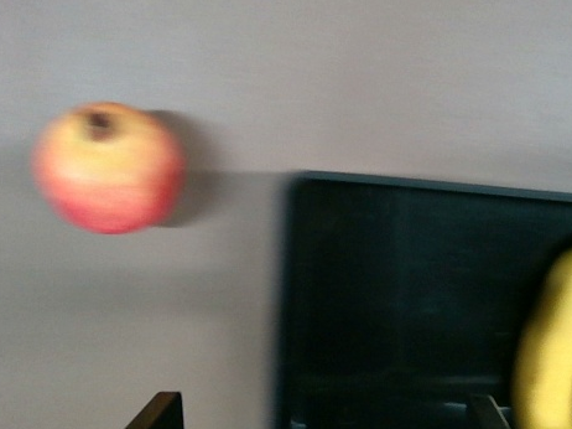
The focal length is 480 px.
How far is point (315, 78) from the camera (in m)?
0.318
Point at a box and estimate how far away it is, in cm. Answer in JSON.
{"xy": [412, 282], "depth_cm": 35.0}
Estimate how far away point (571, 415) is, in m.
0.335
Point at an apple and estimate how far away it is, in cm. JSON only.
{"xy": [107, 164], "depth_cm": 25.9}
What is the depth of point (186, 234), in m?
0.342
